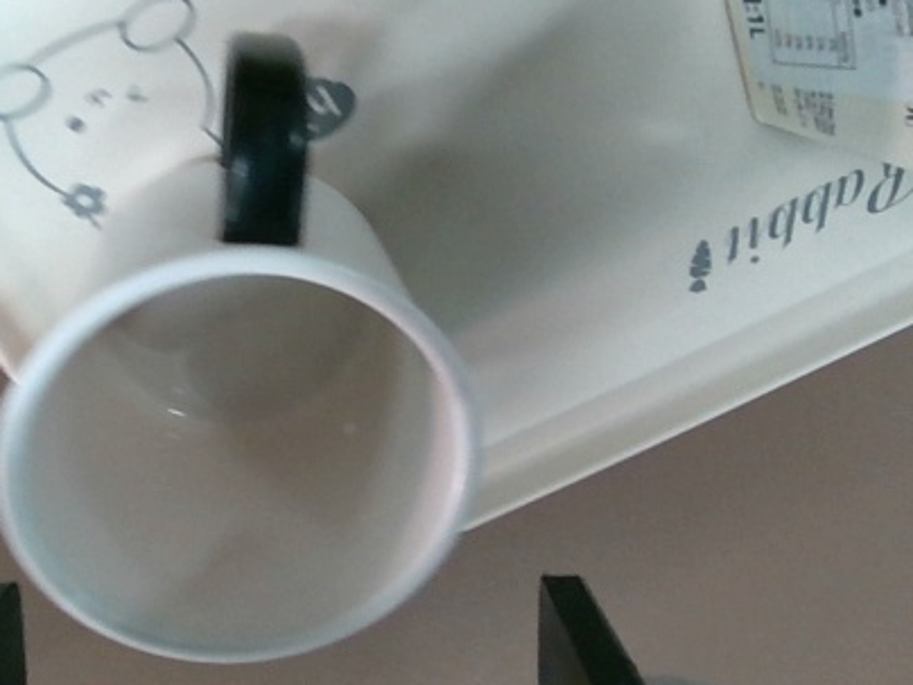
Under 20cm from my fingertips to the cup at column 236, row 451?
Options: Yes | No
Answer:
Yes
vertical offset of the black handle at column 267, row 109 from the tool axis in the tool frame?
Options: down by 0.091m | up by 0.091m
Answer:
up by 0.091m
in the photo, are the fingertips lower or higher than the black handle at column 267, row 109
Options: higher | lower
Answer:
lower
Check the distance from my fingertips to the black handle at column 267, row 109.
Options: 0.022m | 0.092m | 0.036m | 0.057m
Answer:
0.092m
